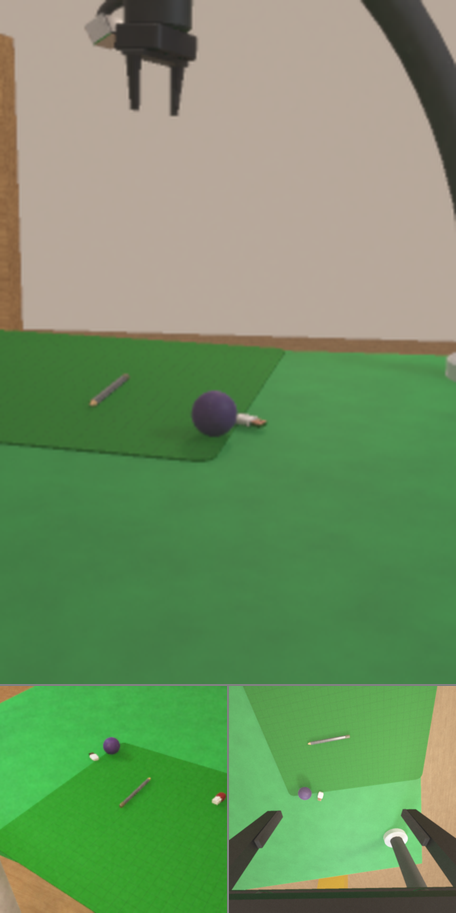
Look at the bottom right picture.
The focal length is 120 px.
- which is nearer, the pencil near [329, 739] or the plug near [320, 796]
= pencil
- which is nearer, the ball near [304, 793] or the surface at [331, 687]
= surface at [331, 687]
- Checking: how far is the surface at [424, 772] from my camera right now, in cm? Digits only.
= 128.7
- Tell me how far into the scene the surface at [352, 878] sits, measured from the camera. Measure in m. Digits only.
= 2.371
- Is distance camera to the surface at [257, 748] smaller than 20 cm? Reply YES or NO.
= NO
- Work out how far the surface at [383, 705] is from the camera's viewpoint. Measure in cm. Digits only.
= 28.5
